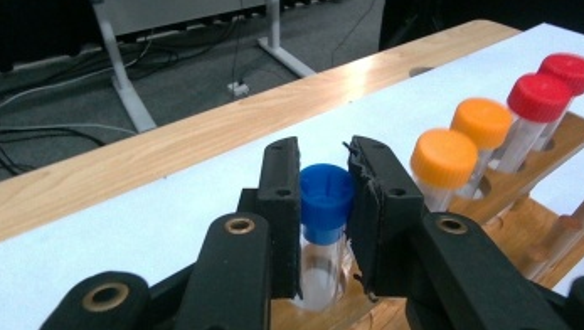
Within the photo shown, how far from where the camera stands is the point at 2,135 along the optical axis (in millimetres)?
1345

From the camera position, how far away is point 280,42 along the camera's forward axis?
1.969 meters

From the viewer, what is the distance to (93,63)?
1.737 m

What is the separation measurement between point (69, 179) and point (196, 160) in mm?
109

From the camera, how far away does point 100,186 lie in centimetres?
31.2

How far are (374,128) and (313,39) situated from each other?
1778 mm

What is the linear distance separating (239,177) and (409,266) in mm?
227

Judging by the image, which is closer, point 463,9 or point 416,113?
point 416,113

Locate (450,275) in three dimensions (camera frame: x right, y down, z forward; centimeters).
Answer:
(2.6, 1.8, 6.0)

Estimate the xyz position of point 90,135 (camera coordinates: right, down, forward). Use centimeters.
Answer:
(-75.7, -11.1, 135.7)

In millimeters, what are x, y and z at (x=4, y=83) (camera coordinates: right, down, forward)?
(-1285, -365, 1602)

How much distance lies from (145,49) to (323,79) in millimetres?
1636

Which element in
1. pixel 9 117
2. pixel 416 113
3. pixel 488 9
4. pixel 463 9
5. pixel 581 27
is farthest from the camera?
pixel 9 117

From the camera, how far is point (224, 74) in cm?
169.5

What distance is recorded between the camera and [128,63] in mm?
1699

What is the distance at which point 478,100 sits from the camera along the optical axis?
0.489 ft

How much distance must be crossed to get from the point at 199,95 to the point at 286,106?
124.0 centimetres

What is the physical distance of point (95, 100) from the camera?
152.5 cm

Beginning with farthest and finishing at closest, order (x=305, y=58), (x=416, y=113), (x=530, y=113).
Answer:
(x=305, y=58) > (x=416, y=113) > (x=530, y=113)

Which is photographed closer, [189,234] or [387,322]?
[387,322]

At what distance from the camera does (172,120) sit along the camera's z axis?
4.670 feet

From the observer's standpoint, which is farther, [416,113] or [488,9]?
[488,9]

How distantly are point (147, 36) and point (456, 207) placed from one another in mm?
2044
